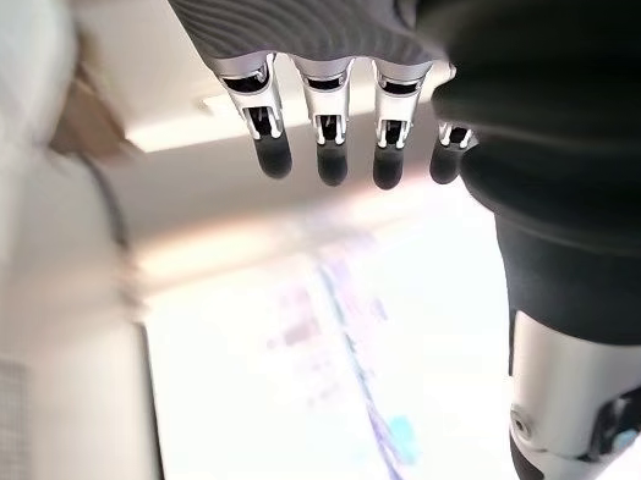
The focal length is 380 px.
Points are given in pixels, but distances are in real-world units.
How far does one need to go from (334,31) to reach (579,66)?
1.80 inches

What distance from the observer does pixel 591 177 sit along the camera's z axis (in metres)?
0.047

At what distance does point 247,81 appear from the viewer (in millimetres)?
117

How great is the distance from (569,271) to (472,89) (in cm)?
3.4

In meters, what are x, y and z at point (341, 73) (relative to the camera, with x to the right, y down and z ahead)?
(0.008, -0.058, 0.138)

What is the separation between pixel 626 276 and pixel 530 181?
2.3cm

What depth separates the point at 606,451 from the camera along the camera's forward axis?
0.077 metres

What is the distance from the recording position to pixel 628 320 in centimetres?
5.9

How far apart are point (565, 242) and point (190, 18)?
83 mm

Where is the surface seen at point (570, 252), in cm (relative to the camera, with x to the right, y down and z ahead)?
(4.1, 0.2, 5.9)

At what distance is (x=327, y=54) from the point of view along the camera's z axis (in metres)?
0.083

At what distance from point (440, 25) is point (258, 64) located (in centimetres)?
6.1

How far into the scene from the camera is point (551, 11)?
0.043 m

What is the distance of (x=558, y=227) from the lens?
0.165 ft

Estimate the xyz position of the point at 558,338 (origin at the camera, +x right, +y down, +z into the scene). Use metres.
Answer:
(0.047, 0.019, 0.070)

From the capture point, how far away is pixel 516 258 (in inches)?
2.62

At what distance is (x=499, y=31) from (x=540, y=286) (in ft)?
0.140

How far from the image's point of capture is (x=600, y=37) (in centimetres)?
4.1
